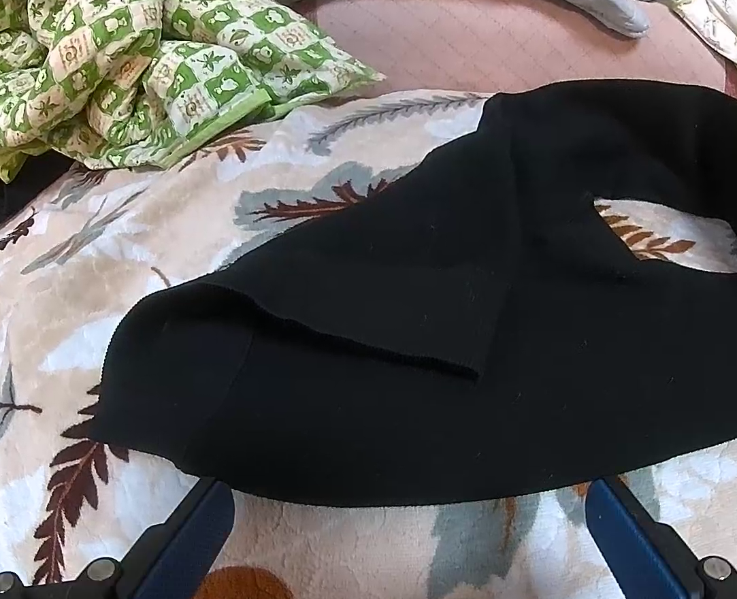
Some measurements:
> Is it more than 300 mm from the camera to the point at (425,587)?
No.
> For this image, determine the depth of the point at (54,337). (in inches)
8.2 in.
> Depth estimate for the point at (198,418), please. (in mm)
164 mm.
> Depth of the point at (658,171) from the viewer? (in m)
0.274 m.
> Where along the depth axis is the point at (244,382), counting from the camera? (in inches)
7.1 in.
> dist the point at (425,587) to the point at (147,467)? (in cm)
13.6 cm.
